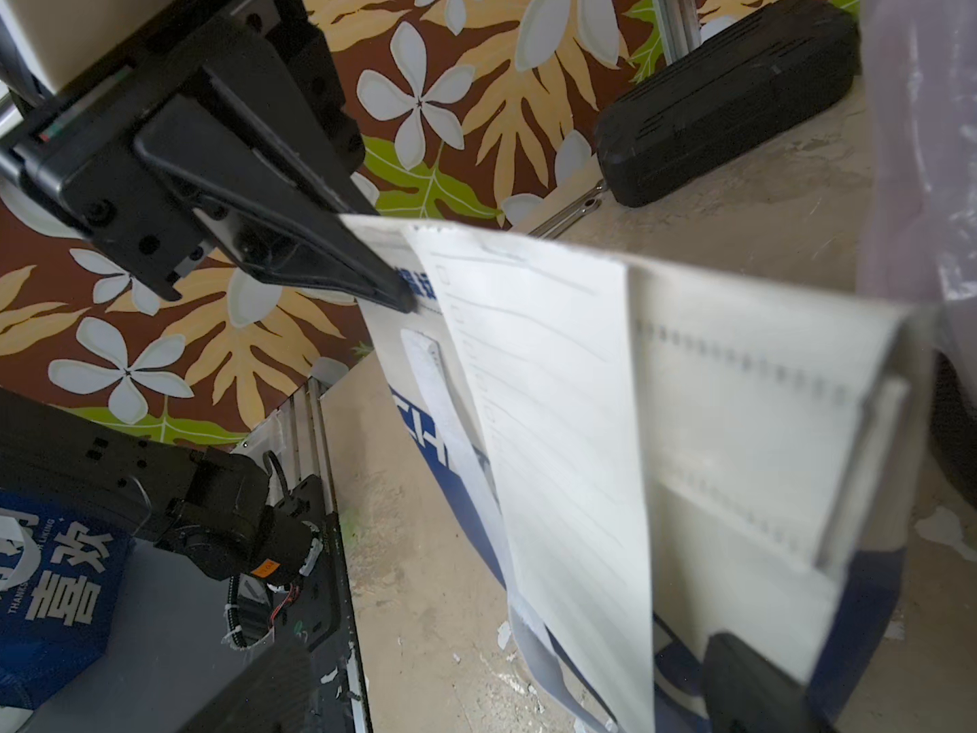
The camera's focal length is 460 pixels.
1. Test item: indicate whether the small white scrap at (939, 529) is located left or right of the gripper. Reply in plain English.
I'd say right.
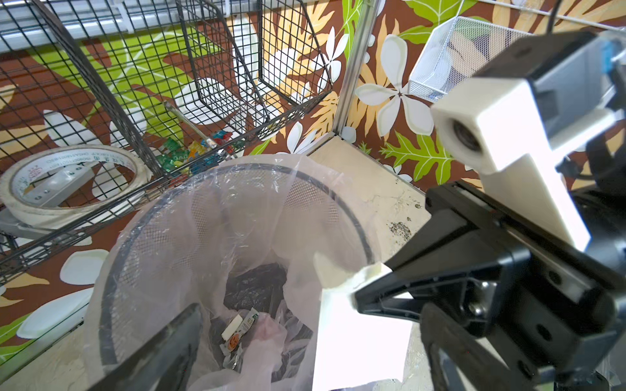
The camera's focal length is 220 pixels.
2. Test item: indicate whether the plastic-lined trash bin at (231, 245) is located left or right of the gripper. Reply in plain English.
I'd say left.
